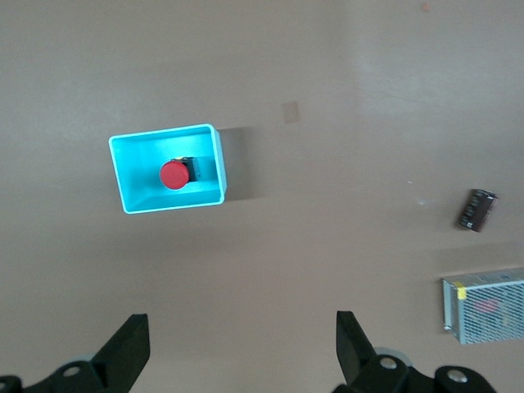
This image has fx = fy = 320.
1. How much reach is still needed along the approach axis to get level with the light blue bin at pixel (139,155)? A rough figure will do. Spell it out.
thirty-four centimetres
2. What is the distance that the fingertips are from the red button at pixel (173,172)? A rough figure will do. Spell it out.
thirty centimetres
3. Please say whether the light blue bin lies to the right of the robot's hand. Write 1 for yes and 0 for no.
0
